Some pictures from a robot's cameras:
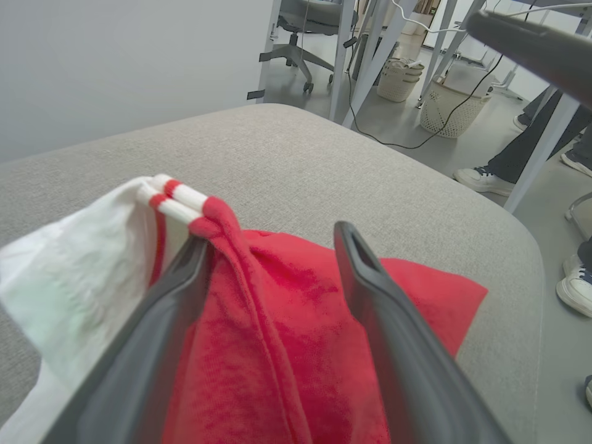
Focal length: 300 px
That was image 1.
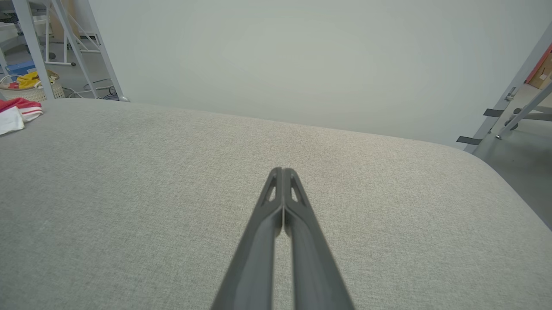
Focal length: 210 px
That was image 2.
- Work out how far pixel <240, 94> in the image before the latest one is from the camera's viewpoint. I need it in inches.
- 29.2in
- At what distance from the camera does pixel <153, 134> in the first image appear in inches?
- 13.1in
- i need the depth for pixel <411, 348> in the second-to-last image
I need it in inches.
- 2.6in
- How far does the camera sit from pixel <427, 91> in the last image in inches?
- 21.5in
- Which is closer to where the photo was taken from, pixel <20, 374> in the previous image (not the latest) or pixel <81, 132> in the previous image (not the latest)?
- Pixel <20, 374> in the previous image (not the latest)
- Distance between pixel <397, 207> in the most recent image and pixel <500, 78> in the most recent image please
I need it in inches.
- 20.2in
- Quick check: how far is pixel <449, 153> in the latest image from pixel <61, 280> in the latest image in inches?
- 23.7in
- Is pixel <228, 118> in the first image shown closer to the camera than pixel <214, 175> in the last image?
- No
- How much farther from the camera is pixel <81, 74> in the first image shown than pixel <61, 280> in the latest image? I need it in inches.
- 9.8in
